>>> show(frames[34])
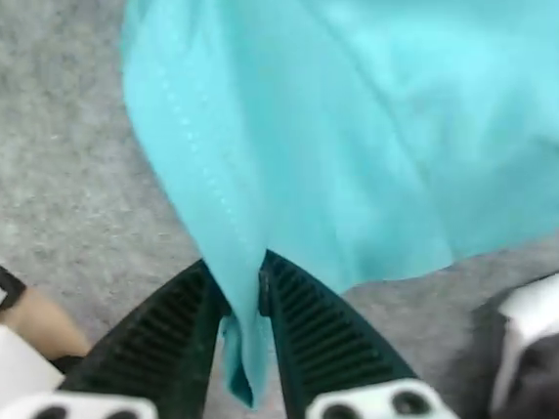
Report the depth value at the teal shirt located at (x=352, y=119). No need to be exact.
143mm
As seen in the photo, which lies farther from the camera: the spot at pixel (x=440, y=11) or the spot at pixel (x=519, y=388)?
The spot at pixel (x=519, y=388)
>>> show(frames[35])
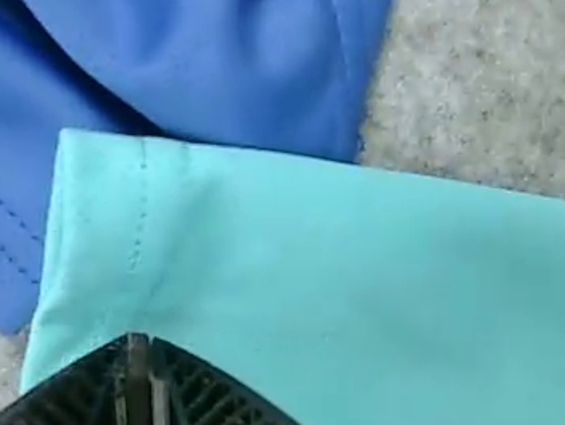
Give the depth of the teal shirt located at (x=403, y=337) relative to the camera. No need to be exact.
137mm
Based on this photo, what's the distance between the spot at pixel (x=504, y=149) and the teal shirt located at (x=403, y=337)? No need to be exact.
43mm
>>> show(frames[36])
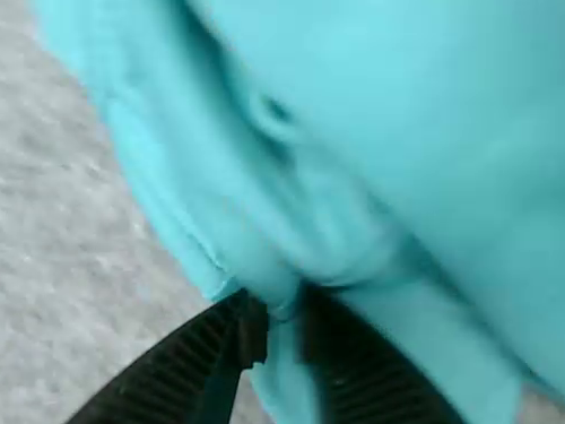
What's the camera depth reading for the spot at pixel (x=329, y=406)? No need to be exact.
88mm
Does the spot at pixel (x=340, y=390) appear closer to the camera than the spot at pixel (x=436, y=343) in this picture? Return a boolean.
True
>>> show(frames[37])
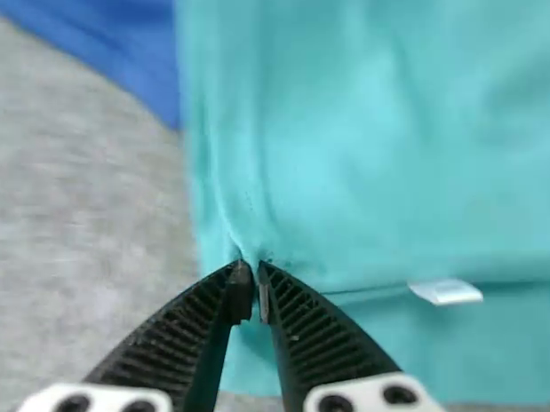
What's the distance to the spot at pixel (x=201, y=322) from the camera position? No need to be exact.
97mm
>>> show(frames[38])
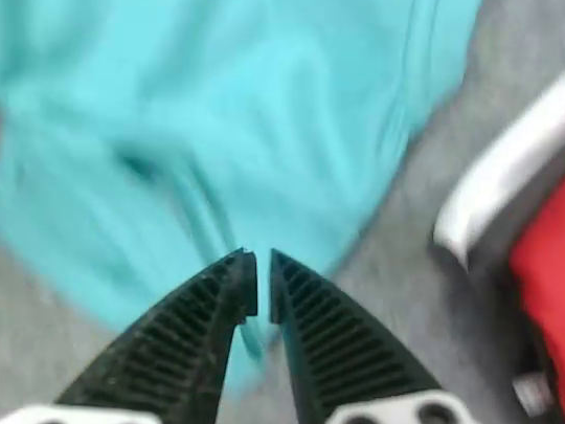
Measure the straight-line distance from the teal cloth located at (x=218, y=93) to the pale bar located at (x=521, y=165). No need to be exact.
131mm
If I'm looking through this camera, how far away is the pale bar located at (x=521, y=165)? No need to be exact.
203mm
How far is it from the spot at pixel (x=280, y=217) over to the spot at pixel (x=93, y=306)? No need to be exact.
86mm
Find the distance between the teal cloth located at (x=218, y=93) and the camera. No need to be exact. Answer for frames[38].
189mm
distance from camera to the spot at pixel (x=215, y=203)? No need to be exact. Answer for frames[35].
115mm
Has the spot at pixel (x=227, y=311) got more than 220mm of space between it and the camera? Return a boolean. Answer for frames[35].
False
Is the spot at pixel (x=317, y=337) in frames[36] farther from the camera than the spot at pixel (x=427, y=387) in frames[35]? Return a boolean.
False
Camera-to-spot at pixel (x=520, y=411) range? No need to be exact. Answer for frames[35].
143mm
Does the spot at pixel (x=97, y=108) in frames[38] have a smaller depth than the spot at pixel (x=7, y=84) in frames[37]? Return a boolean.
False
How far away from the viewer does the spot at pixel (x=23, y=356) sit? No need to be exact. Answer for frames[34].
157mm
